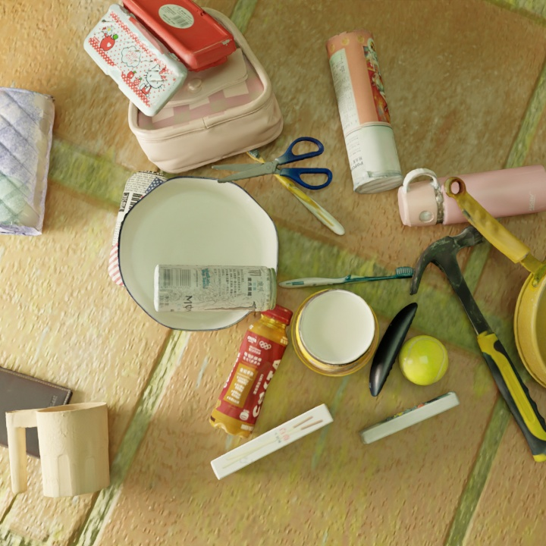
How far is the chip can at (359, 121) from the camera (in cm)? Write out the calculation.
Edge pixels: (348, 32), (379, 192)
True size parallel to the image plane ~ 22.6 cm
Apparent size = sqrt((379 - 348)**2 + (192 - 32)**2) = 163 px
Focal length ~ 700 px
Depth = focal length * true size / apparent size = 700 * 22.6 / 163 = 97.1 cm
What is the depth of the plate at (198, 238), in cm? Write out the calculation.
Edge pixels: (118, 254), (279, 254)
True size parallel to the image plane ~ 21.1 cm
Apparent size = 279 - 118 = 161 px
Depth = focal length * true size / apparent size = 700 * 21.1 / 161 = 91.7 cm
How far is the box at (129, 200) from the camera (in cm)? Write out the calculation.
Edge pixels: (157, 172), (112, 280)
True size parallel to the image plane ~ 15.9 cm
Apparent size = sqrt((157 - 112)**2 + (280 - 172)**2) = 117 px
Depth = focal length * true size / apparent size = 700 * 15.9 / 117 = 95.1 cm
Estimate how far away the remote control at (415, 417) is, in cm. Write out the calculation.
Edge pixels: (361, 438), (457, 397)
True size parallel to the image plane ~ 13.7 cm
Apparent size = sqrt((457 - 361)**2 + (438 - 397)**2) = 104 px
Depth = focal length * true size / apparent size = 700 * 13.7 / 104 = 92.2 cm
